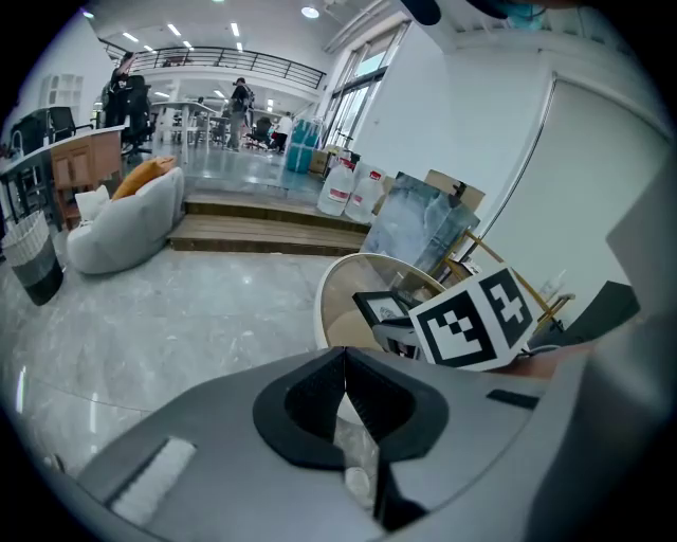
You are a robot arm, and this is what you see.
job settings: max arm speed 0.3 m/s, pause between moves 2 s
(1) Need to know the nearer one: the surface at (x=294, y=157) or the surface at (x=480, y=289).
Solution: surface at (x=480, y=289)
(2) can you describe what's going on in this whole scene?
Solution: it's a wide fisheye view of a bright, open office with a shiny floor, a pale rounded armchair and a low wooden step. there's a round table and a patterned cube on the right, plus some big plastic jugs by the wall. a few people and desks are visible in the background, under a railed upper level.
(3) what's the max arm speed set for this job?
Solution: 0.3 m/s
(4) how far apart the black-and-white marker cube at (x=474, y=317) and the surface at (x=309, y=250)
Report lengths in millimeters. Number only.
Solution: 1169
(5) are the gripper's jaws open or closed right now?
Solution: closed, the tips are touching
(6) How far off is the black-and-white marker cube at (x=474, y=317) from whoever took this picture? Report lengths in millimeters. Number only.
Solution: 87
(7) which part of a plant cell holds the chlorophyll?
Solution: the chloroplasts
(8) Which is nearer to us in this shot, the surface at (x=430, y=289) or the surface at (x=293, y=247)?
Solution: surface at (x=430, y=289)
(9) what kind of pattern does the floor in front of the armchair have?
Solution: grey marble-like veining
